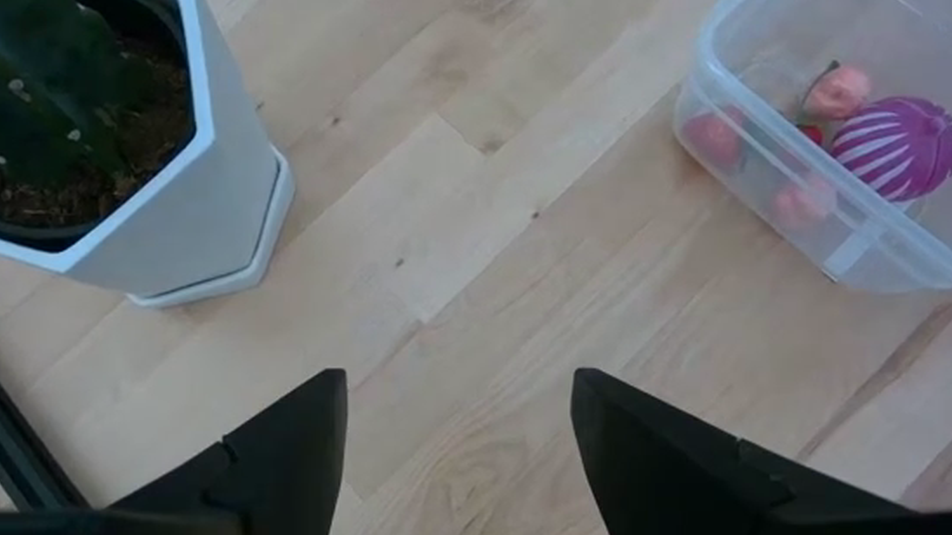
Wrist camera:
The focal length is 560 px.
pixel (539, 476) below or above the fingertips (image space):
below
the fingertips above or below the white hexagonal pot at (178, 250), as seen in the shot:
below
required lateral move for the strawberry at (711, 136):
right
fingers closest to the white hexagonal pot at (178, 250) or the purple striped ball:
white hexagonal pot
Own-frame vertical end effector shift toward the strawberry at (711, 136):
up
